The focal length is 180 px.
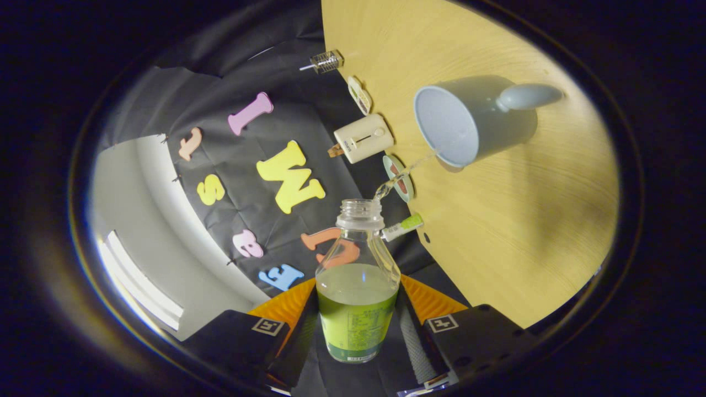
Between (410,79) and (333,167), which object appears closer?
(410,79)

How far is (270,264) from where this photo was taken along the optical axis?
105.4 centimetres

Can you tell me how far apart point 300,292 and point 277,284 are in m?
1.348

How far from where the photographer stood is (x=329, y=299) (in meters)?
0.097

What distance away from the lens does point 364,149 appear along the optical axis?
1.663ft

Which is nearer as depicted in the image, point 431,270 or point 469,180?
point 469,180

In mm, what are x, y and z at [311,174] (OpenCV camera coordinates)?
(-227, -157, 845)

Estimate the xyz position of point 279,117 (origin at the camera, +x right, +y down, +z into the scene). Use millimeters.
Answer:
(-394, -493, 735)

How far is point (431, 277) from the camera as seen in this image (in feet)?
2.935

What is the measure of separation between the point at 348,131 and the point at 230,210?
0.905m

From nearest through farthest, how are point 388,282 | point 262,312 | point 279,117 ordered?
point 262,312, point 388,282, point 279,117

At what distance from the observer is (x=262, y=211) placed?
907mm

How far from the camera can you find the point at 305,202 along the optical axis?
892 millimetres

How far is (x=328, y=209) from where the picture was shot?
0.916 m

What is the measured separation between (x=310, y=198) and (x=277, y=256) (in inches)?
20.79

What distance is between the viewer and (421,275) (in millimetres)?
938

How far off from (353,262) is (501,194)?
0.247m

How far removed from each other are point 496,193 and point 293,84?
0.978m

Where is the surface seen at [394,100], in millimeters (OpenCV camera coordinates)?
(87, -282, 357)

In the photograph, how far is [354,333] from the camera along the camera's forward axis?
0.093m

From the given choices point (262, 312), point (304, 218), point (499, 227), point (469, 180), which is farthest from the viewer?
point (304, 218)

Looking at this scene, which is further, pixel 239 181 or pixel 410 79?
pixel 239 181

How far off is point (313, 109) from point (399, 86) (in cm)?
57.8
